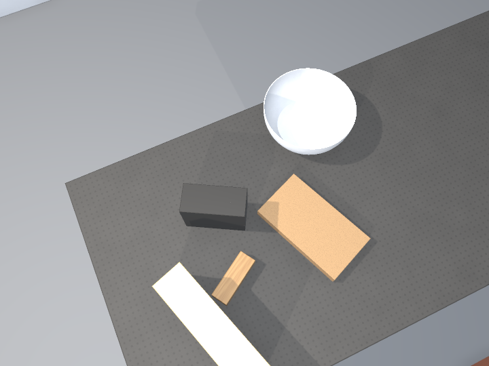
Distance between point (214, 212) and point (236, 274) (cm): 12.3 cm
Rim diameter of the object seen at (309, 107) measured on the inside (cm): 17.5 cm
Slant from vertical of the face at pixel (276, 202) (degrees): 90 degrees
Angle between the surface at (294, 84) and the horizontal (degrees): 66 degrees
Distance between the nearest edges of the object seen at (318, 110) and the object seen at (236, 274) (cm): 21.3 cm
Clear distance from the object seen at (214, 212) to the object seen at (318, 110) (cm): 12.0 cm
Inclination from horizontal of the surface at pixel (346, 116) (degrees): 65 degrees
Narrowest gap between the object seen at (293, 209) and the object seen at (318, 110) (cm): 4.0 cm
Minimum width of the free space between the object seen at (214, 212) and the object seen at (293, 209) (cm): 2.0 cm
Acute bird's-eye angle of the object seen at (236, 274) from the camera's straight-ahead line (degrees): 34 degrees
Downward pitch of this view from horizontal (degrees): 69 degrees
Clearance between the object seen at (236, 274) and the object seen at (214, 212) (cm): 4.4 cm
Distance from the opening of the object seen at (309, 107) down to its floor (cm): 7.0 cm
